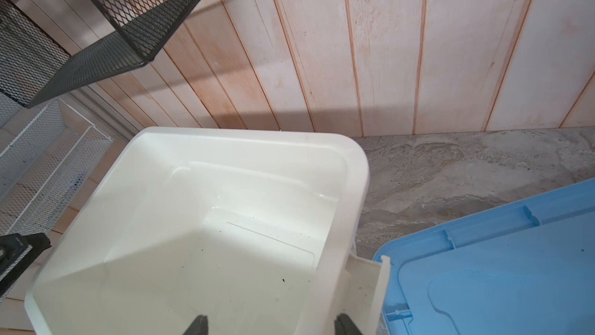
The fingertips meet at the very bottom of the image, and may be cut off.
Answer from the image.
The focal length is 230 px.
Input: Would a move to the left bring the gripper in line with the blue lid?
Output: No.
Input: How far to go forward till I'm level with the blue lid?
Output: 0.092 metres from the fingertips.
Input: You're trying to reach the white bin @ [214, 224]. Move left or right?
Output: Looks like left.
Input: Distance the end effector must still advance to draw level with the white bin?
Output: Estimated 0.287 metres.
